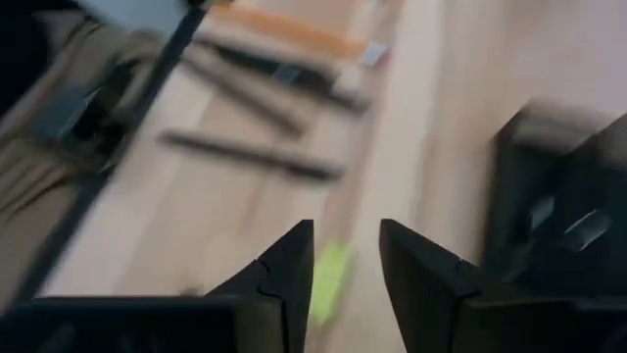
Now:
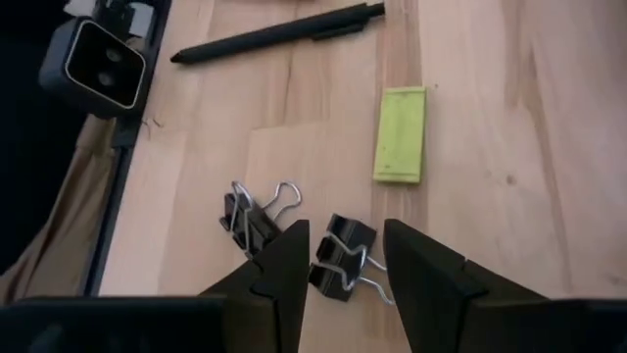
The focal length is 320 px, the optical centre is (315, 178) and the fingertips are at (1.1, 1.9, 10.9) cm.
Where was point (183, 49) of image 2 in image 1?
[172, 129]
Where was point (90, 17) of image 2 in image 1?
[103, 83]
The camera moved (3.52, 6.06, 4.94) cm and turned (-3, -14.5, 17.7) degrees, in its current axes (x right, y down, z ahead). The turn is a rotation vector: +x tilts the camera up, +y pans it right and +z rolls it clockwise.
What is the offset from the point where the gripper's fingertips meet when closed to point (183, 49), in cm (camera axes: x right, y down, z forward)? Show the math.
In image 1: (172, 129)
Lens distortion: small
Without the rotation = (172, 129) rotated by (3, 14.5, -17.7) degrees = (250, 147)
Shift in y = 147 − 49 = 98 px
Pixels from centre = 147 − 178 = -31 px
Depth = (focal length × move down − pixels from centre × move ahead) ÷ shift = (320 × 6.06 − (-31) × 4.94) ÷ 98 = (1939.2 − (-153.14)) ÷ 98 = 2092.34 ÷ 98 = 21.4 cm
Right of the camera = (x − centre x) × depth ÷ focal length = (183 − 315) × 21.4 ÷ 320 = -8.8 cm
Down from the camera = (y − centre y) × depth ÷ focal length = (49 − 178) × 21.4 ÷ 320 = -8.6 cm
Offset = (right, down, depth) − fingertips = (-8.8, -8.6, 21.4) − (1.1, 1.9, 10.9) = (-9.9, -10.5, 10.5) cm
Between the fingers? no
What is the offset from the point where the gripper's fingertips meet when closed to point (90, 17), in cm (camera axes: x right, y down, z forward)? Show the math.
In image 1: (103, 83)
Lens distortion: small
Without the rotation = (103, 83) rotated by (3, 14.5, -17.7) degrees = (184, 128)
Shift in y = 128 − 17 = 111 px
Pixels from centre = 128 − 178 = -50 px
Depth = (focal length × move down − pixels from centre × move ahead) ÷ shift = (320 × 6.06 − (-50) × 4.94) ÷ 111 = (1939.2 − (-247)) ÷ 111 = 2186.2 ÷ 111 = 19.7 cm
Right of the camera ≈ -14.0 cm
Down from the camera ≈ -10.0 cm
Offset = (right, down, depth) − fingertips = (-14.0, -10.0, 19.7) − (1.1, 1.9, 10.9) = (-15.1, -11.9, 8.8) cm
Between the fingers? no
